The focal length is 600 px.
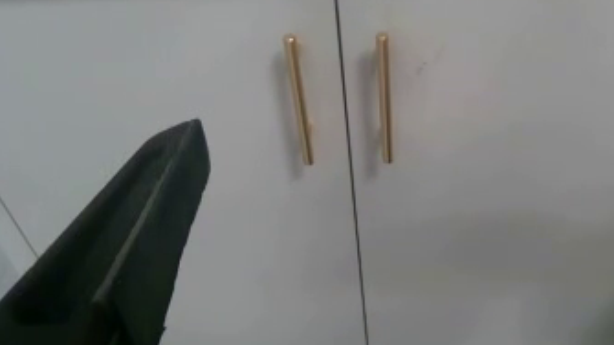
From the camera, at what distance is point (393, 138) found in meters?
0.625

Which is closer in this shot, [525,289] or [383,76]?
[383,76]

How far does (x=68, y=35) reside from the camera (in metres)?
0.561

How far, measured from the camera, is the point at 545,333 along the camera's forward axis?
87.6 centimetres

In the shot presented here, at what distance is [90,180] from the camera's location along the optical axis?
68.5 cm

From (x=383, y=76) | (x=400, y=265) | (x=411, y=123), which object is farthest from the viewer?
(x=400, y=265)

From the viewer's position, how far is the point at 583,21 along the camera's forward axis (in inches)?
20.21

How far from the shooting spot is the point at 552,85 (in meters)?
0.565

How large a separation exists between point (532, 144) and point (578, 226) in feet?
0.527

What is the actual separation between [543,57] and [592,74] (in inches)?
2.20

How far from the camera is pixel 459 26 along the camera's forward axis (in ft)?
1.730

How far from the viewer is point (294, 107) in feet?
1.851

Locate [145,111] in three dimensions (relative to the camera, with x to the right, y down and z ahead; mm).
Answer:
(-156, -60, 617)

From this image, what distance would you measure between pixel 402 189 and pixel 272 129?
0.544 feet

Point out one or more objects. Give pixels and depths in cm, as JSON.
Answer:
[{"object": "cupboard doors", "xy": [537, 195], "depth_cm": 67.2}]

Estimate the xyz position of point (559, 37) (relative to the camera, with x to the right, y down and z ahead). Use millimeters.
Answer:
(232, -124, 527)

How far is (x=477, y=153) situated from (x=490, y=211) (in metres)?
0.098

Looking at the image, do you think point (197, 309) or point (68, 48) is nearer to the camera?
point (68, 48)
